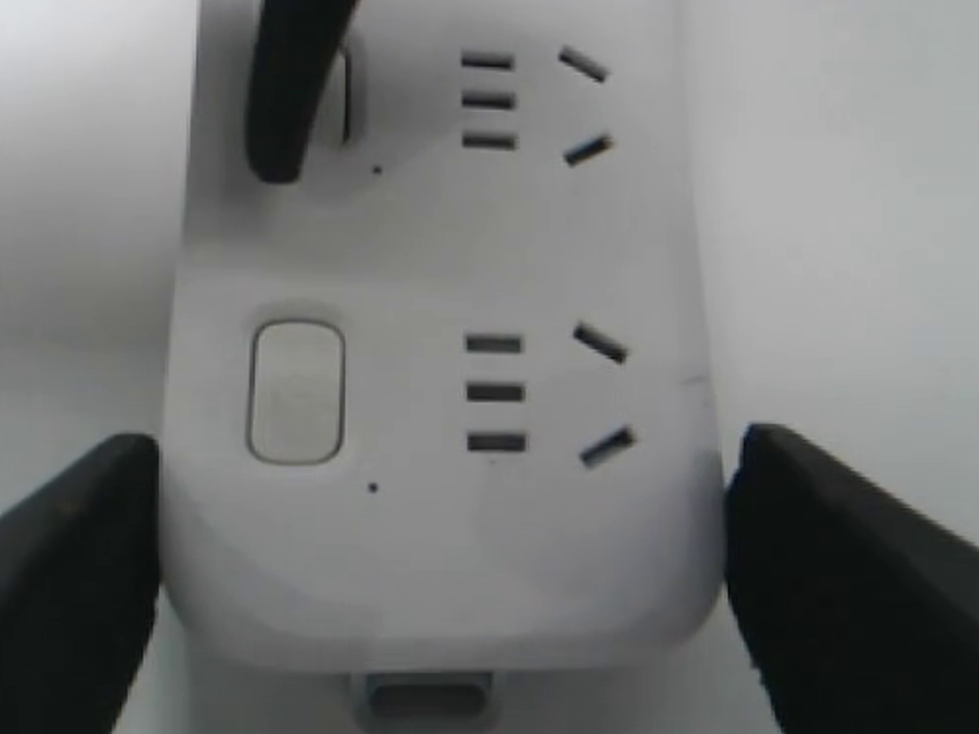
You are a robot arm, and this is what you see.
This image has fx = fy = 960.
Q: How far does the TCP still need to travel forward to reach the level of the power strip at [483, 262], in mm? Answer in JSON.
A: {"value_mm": 19}
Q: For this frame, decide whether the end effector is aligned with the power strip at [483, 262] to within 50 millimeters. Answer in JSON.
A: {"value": true}
